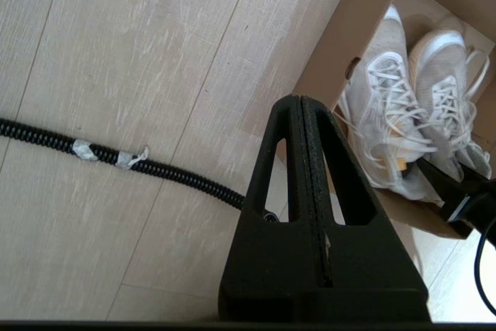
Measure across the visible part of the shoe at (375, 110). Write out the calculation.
Real size ≈ 10.2 cm
Edge pixels: (344, 119), (416, 100)
Apparent size = sqrt((416 - 344)^2 + (119 - 100)^2) = 74 px
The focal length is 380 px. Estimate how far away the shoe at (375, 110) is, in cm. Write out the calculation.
Distance = focal length * real size / apparent size = 380 * 10.2 / 74 = 52.4 cm
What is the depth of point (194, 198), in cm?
59.6
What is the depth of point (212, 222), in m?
0.618
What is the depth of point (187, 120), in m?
0.550
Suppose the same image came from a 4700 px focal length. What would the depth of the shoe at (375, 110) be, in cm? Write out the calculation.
Distance = focal length * real size / apparent size = 4700 * 10.2 / 74 = 647.8 cm
